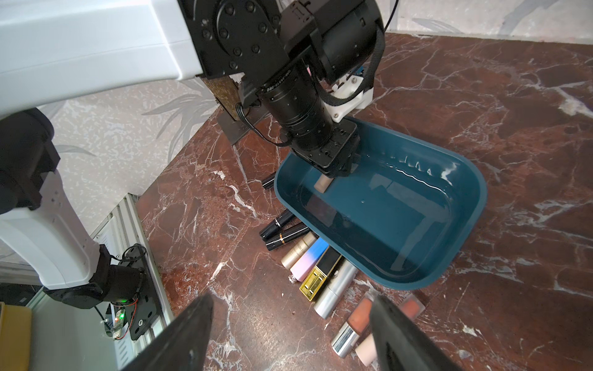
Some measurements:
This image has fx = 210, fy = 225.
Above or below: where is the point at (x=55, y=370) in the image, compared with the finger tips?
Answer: Below
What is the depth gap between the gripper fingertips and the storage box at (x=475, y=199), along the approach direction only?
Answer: About 131 mm
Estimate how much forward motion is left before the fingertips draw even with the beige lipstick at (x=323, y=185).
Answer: About 256 mm
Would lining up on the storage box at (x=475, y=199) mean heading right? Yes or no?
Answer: Yes
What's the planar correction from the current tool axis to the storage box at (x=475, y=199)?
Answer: Right: 195 mm and down: 22 mm
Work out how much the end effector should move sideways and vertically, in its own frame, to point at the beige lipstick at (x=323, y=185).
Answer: Right: 56 mm and down: 68 mm
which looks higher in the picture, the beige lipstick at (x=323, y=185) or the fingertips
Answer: The beige lipstick at (x=323, y=185)
